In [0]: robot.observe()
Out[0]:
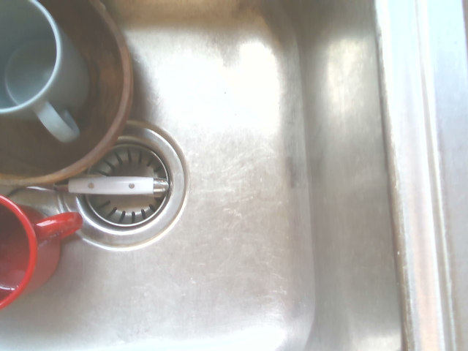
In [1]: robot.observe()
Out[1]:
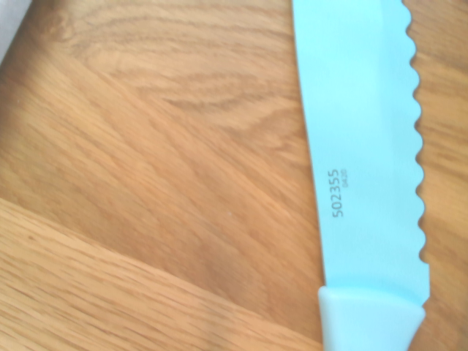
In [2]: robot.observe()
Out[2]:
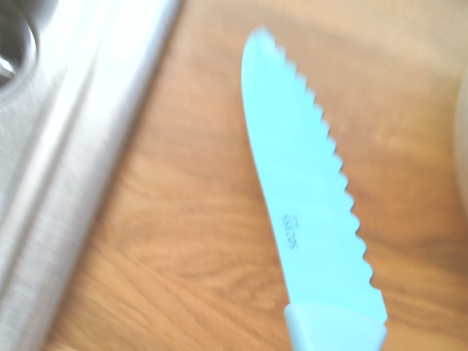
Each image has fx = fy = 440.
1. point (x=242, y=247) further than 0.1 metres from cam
Yes
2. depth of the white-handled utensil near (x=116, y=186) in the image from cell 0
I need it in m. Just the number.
0.333
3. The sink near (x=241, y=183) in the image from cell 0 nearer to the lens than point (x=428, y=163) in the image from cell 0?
No
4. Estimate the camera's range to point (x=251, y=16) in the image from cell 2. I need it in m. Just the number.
0.235
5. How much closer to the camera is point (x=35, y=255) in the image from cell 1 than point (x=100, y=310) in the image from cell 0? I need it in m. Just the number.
0.200
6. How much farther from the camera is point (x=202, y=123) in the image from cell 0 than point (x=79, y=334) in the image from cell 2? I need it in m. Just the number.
0.136
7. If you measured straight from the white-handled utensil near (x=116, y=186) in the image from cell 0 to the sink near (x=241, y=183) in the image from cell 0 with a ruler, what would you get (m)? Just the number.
0.096
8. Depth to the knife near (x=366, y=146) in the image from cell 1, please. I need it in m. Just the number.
0.138
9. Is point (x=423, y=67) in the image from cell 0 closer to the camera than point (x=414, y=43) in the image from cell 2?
Yes
